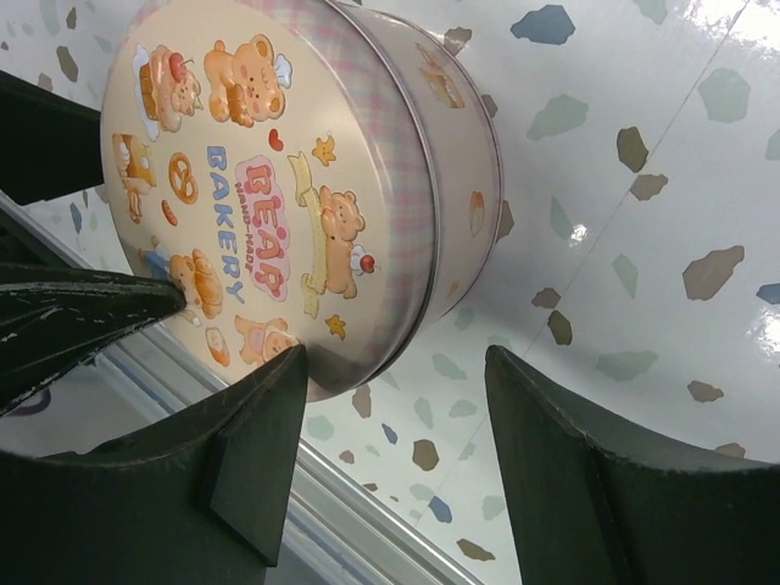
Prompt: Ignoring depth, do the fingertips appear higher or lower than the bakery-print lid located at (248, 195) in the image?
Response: lower

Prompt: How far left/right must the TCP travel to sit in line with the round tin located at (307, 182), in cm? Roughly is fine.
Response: 2 centimetres left

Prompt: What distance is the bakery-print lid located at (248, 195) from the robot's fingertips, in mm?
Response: 65 millimetres

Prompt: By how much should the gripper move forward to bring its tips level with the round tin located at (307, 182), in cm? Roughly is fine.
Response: 2 centimetres

